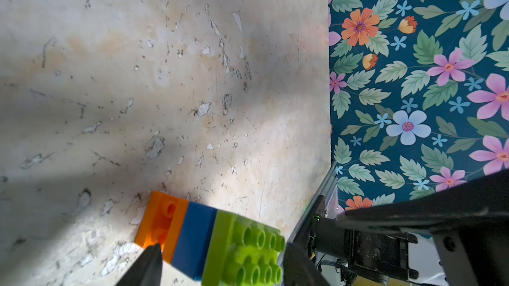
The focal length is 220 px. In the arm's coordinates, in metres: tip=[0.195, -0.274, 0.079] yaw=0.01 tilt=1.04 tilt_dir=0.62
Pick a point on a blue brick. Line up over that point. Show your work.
Blue brick: pixel (188, 259)
Spot straight below the gripper: (201, 246)
Gap right in the picture ≈ -0.001 m
Gap up in the picture ≈ -0.008 m
Picture right, in the arm's axes = (cos(yaw), sin(yaw)) = (cos(0.01), sin(0.01)) = (1.000, 0.010)
Picture up, in the arm's axes = (-sin(yaw), cos(yaw)) = (-0.010, 1.000)
Move = gap right · picture right + gap up · picture up = -0.001 · (1.000, 0.010) + (-0.008) · (-0.010, 1.000) = (-0.001, -0.008) m
New position = tip + move = (0.195, -0.274) + (-0.001, -0.008) = (0.194, -0.282) m
Distance to move = √((-0.001)² + (-0.008)²) = 0.008 m
Already lined up (within 0.02 m)? 0.008 < 0.02, so yes
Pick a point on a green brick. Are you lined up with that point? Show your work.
Green brick: pixel (246, 246)
Spot straight below the gripper: (201, 246)
Gap right in the picture ≈ 0.016 m
Gap up in the picture ≈ -0.002 m
Picture right, in the arm's axes = (cos(yaw), sin(yaw)) = (cos(0.01), sin(0.01)) = (1.000, 0.010)
Picture up, in the arm's axes = (-sin(yaw), cos(yaw)) = (-0.010, 1.000)
Move = gap right · picture right + gap up · picture up = 0.016 · (1.000, 0.010) + (-0.002) · (-0.010, 1.000) = (0.016, -0.002) m
New position = tip + move = (0.195, -0.274) + (0.016, -0.002) = (0.211, -0.276) m
Distance to move = √(0.016² + (-0.002)²) = 0.016 m
Lined up (within 0.02 m)? 0.016 < 0.02, so yes
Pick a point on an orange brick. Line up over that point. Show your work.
Orange brick: pixel (166, 208)
Spot straight below the gripper: (201, 246)
Gap right in the picture ≈ 0.008 m (measured parallel to the ground, though from here the point appears left of the landing spot)
Gap up in the picture ≈ 0.009 m
Picture right, in the arm's axes = (cos(yaw), sin(yaw)) = (cos(0.01), sin(0.01)) = (1.000, 0.010)
Picture up, in the arm's axes = (-sin(yaw), cos(yaw)) = (-0.010, 1.000)
Move = gap right · picture right + gap up · picture up = 0.008 · (1.000, 0.010) + 0.009 · (-0.010, 1.000) = (0.008, 0.009) m
New position = tip + move = (0.195, -0.274) + (0.008, 0.009) = (0.203, -0.265) m
Distance to move = √(0.008² + 0.009²) = 0.012 m
Already lined up (within 0.02 m)? 0.012 < 0.02, so yes
